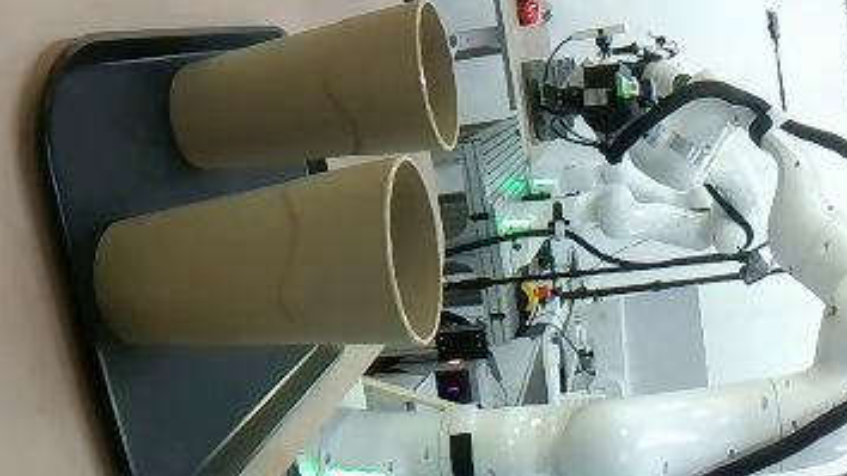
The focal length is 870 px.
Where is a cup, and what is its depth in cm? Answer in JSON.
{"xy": [362, 84], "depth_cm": 45.3}
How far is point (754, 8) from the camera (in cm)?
321.6
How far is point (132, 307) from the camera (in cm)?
41.1
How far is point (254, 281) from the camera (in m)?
0.380
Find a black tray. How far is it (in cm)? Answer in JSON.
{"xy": [185, 415], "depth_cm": 48.7}
